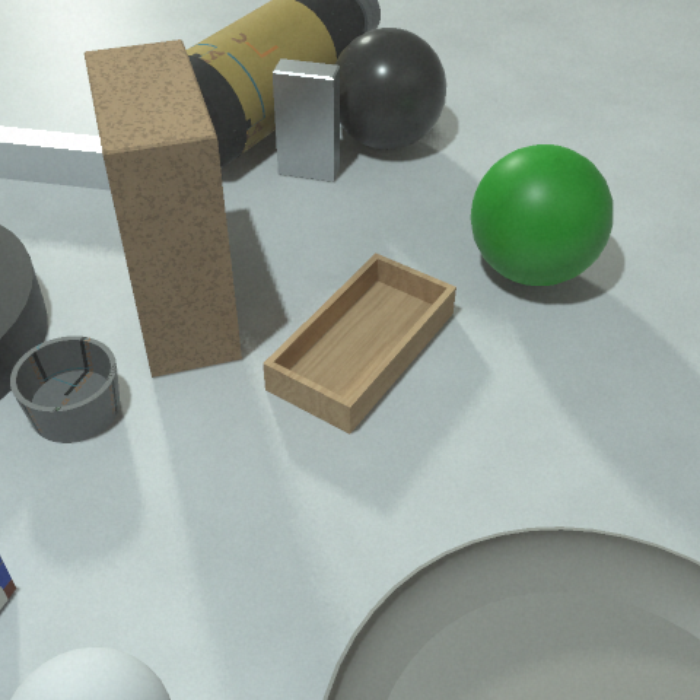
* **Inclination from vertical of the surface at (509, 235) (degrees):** 13
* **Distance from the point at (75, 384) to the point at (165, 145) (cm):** 10.4
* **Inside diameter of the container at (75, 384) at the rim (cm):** 3.2
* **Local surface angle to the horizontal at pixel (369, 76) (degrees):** 51
